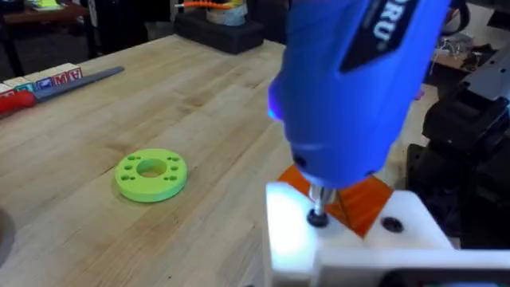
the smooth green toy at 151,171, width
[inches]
about 3.4 inches
